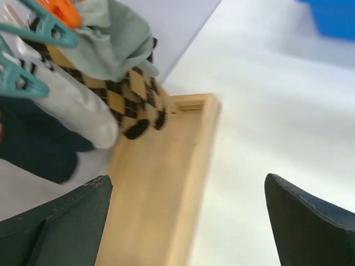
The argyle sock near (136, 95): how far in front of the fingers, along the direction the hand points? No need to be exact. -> 12 in
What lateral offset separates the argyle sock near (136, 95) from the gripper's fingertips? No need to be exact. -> 4 in left
